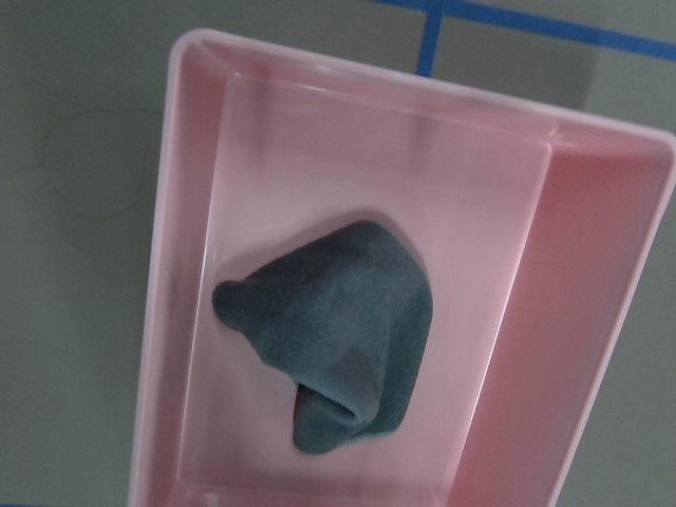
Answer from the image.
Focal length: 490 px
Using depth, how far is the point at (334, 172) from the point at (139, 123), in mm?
126 mm
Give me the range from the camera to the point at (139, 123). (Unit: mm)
306 mm
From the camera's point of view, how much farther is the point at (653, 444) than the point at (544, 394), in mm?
105 mm
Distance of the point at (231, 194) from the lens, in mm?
321 mm
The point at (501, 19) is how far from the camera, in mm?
310 mm
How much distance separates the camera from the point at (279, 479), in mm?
388 mm
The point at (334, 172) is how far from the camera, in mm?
324 mm
